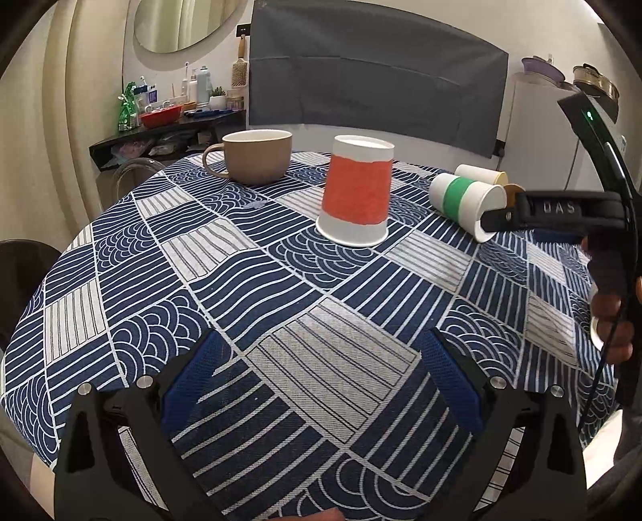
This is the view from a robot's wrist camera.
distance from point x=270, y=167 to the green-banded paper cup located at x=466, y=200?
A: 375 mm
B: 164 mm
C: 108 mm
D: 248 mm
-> D
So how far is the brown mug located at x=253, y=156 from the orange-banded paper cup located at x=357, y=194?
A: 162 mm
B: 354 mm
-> A
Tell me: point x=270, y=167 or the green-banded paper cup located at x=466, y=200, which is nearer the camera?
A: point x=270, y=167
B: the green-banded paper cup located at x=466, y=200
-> B
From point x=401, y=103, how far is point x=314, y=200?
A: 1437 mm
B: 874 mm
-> B
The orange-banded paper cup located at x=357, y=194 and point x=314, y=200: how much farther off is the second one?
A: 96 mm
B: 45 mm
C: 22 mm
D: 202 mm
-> A
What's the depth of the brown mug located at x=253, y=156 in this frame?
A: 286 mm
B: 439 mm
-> A
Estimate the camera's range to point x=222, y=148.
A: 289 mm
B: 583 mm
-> A
